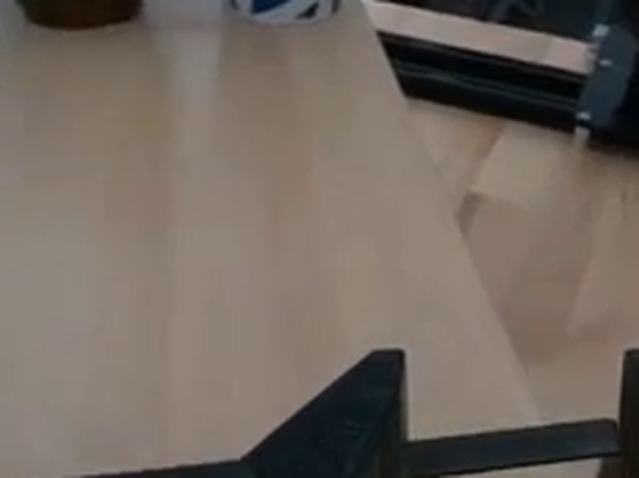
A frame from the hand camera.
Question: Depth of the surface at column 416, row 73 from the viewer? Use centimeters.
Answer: 73.5 cm.

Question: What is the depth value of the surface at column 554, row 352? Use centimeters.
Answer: 48.4 cm.

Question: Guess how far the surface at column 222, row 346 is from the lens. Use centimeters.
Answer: 26.8 cm.

